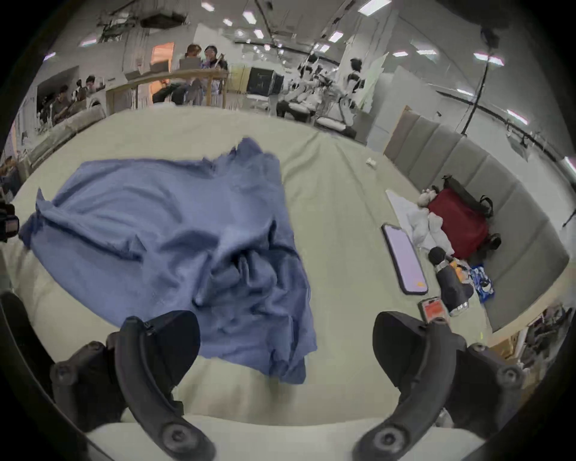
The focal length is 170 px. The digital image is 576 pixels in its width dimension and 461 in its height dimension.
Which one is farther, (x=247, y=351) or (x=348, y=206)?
(x=348, y=206)

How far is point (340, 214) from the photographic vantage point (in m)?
0.33

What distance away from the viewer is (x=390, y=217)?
1.237 feet

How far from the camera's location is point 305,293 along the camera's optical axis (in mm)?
174

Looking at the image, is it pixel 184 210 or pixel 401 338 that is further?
pixel 184 210

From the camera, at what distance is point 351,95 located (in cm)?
201.7

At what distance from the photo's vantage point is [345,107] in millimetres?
2200

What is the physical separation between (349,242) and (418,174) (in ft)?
2.28

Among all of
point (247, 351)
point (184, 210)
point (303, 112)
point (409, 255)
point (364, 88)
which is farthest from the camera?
point (303, 112)

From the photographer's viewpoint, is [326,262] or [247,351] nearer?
[247,351]

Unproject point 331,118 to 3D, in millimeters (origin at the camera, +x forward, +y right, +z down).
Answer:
(2438, 726, -1902)

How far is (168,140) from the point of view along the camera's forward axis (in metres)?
0.38

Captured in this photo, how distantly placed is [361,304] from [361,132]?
11.419ft

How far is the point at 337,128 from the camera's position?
2.33 meters

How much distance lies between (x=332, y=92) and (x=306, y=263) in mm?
3707

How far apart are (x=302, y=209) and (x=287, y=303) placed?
0.582 ft

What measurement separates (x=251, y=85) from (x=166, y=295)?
8.35 metres

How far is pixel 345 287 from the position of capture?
216 millimetres

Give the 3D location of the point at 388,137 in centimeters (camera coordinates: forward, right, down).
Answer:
(234.8, 173.6, -161.2)

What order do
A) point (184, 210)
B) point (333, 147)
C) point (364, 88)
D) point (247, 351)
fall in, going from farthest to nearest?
1. point (364, 88)
2. point (333, 147)
3. point (184, 210)
4. point (247, 351)

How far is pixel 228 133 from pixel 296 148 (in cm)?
23.4

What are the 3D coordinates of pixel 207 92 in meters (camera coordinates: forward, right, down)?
(1.236, -0.820, -1.405)

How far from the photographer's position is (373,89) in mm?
2306
